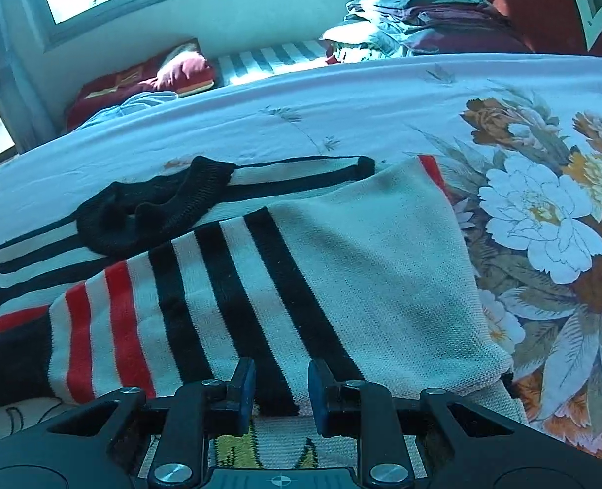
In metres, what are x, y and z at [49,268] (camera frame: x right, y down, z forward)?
(-0.225, 0.016, 0.275)

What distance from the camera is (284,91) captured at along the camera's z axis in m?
0.452

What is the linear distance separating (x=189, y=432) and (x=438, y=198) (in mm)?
237

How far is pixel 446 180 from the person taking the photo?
0.298 m

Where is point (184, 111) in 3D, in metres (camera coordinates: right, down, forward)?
(-0.153, -0.182, 0.455)

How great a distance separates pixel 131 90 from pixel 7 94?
2.634ft

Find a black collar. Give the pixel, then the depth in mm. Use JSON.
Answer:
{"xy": [148, 213], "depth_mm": 292}

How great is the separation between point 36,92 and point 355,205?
6.495 feet

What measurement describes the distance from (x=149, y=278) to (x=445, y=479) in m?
0.240

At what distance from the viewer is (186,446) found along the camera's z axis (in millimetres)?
60

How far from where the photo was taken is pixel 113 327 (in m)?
0.218

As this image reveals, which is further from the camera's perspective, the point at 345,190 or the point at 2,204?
the point at 2,204

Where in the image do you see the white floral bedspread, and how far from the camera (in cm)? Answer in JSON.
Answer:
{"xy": [578, 233], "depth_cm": 23.9}

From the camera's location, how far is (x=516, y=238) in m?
0.242

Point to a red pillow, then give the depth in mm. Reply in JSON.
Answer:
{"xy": [144, 81], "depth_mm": 1290}

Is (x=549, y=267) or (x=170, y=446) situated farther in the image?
(x=549, y=267)

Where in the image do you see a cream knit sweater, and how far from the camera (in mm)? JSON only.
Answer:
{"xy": [380, 258], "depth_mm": 223}

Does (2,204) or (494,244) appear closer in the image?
(494,244)

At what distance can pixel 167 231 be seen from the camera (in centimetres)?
28.4

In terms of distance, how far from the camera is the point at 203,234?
26.4 cm

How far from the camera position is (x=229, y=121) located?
0.412m
